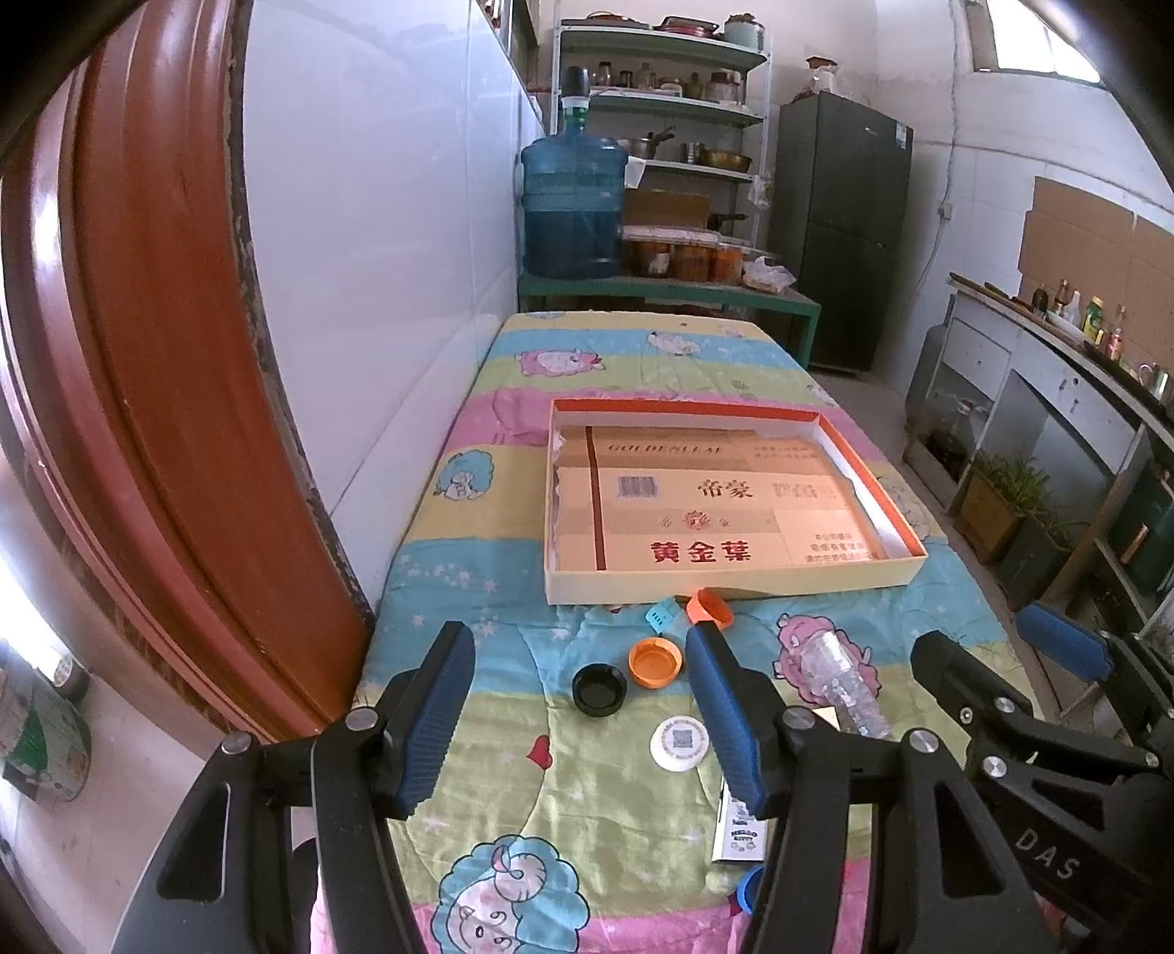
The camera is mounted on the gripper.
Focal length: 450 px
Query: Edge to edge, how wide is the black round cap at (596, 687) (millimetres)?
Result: 30 millimetres.
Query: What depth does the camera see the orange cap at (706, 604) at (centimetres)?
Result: 27.1 centimetres.
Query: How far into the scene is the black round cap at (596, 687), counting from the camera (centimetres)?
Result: 24.0 centimetres.
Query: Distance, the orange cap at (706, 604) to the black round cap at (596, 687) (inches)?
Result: 3.4 inches.
